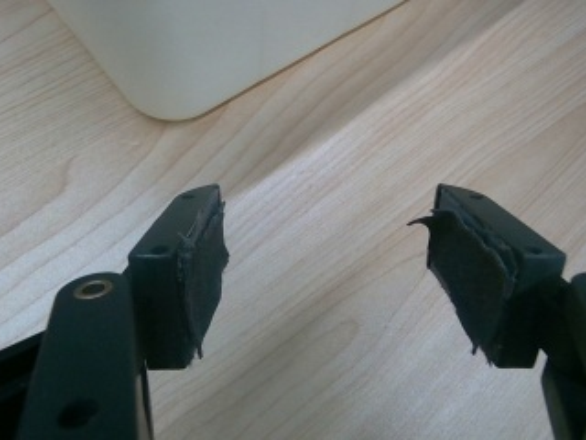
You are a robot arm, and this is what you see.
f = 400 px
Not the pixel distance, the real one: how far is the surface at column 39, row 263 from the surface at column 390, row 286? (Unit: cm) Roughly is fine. Estimated: 14cm.
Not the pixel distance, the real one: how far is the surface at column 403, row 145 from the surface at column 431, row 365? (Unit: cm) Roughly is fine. Estimated: 10cm.
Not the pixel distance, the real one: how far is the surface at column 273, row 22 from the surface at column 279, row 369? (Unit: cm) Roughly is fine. Estimated: 14cm.
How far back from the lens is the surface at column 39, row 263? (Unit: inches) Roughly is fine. 6in or so.
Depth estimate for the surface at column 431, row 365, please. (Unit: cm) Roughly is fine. The depth is 15cm.
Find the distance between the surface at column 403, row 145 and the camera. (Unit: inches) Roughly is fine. 7in.
